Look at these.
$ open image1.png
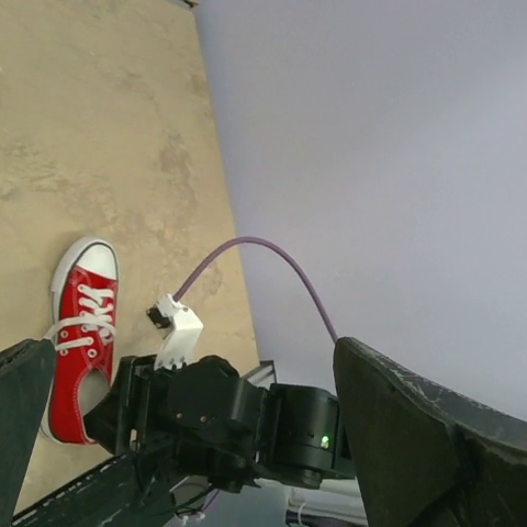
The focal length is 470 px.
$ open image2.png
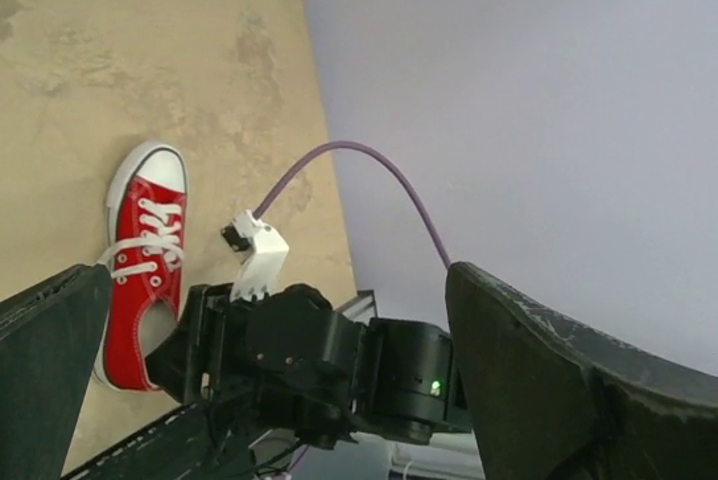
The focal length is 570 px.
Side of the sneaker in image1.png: left.
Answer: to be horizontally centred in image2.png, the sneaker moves right.
